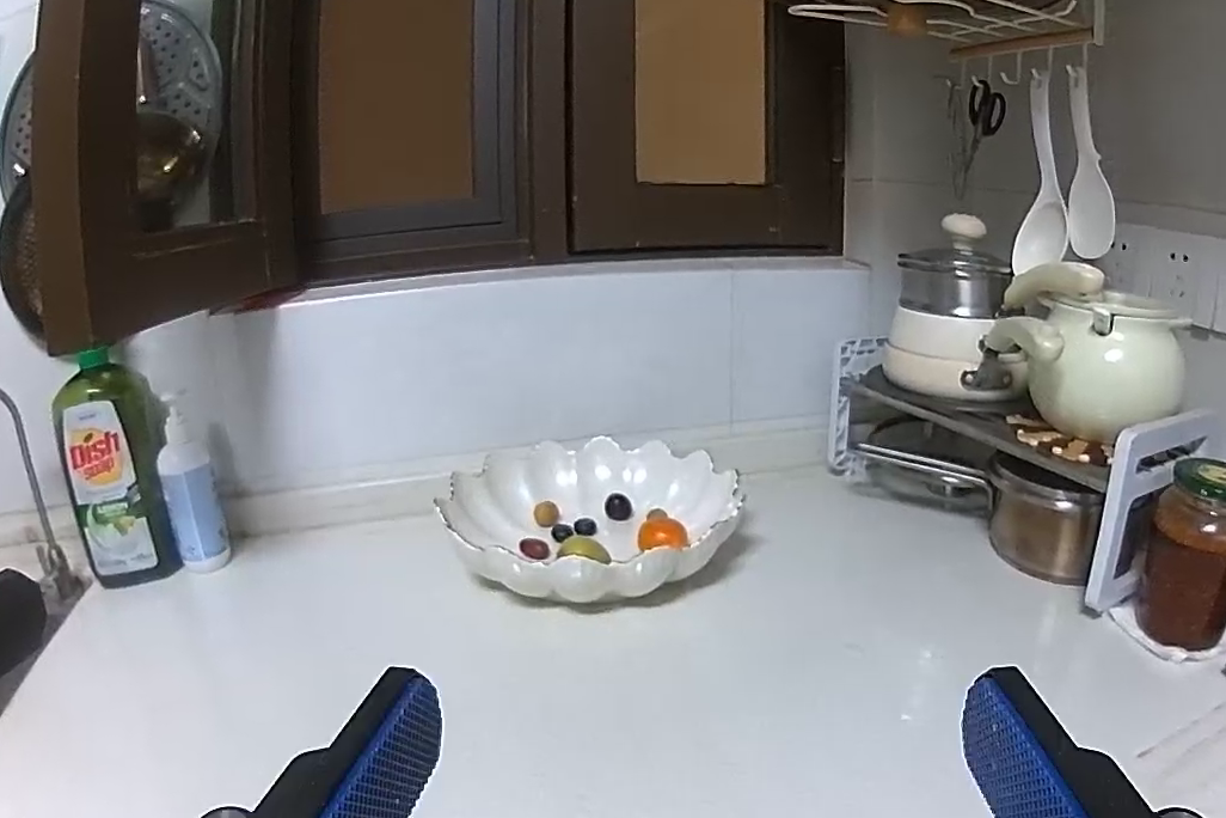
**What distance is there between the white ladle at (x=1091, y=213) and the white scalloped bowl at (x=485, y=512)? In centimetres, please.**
around 65.9 cm

